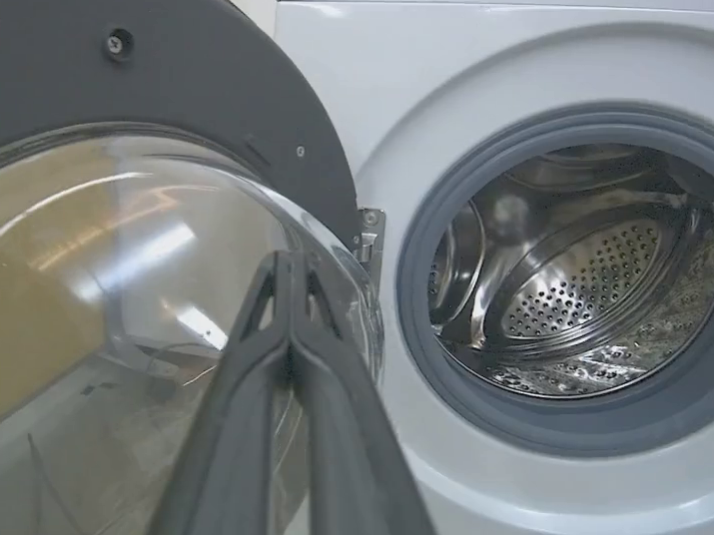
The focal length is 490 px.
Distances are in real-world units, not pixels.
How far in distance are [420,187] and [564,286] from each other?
445 mm

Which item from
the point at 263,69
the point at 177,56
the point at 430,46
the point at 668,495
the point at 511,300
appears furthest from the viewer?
the point at 511,300

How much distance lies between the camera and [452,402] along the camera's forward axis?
20.29 inches

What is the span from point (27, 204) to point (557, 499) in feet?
1.81

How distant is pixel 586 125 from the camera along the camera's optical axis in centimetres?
41.9

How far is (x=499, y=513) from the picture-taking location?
53.2cm

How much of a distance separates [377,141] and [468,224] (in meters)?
0.43

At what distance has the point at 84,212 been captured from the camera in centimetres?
18.7

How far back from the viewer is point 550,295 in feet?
2.65

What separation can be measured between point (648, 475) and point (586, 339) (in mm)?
284

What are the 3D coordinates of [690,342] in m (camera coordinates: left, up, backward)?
(-0.331, -0.075, -0.520)

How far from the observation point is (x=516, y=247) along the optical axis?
2.722 ft

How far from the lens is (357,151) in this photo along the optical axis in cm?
43.3

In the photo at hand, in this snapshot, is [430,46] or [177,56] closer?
[177,56]

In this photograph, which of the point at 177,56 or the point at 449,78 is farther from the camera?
the point at 449,78

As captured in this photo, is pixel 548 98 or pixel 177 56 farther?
pixel 548 98

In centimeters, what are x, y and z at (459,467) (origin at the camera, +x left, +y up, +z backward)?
(-10.5, -21.0, -53.6)

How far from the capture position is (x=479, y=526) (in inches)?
21.00

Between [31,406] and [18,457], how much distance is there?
20 millimetres

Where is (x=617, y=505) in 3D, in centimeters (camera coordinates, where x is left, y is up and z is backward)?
(-26.0, -23.9, -52.4)

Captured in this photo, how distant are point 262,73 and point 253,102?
1.8 cm

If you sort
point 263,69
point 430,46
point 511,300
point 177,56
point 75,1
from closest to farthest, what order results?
point 75,1 → point 177,56 → point 263,69 → point 430,46 → point 511,300

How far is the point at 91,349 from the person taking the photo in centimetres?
19.1
